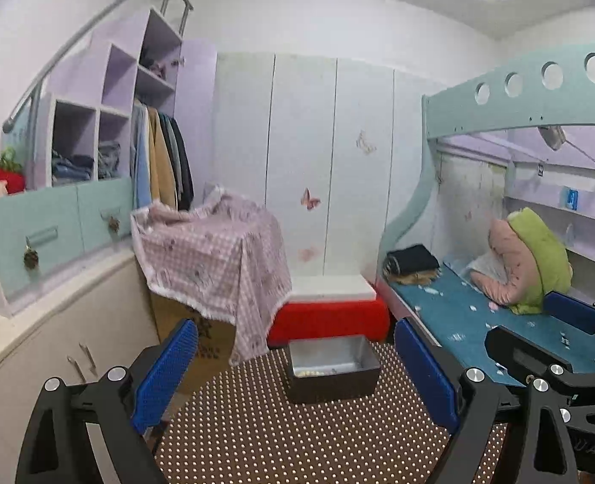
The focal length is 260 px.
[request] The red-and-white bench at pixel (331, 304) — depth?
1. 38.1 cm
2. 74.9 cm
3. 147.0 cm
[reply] 3
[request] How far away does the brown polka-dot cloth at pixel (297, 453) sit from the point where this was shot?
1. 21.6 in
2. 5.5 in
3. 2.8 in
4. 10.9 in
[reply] 4
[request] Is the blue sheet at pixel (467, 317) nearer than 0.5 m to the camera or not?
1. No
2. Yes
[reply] 1
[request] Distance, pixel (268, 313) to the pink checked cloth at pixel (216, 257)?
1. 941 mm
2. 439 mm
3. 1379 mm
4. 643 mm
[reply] 2
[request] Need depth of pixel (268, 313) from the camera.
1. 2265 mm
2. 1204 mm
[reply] 2
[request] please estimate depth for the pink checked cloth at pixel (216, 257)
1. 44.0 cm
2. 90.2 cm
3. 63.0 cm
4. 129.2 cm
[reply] 2
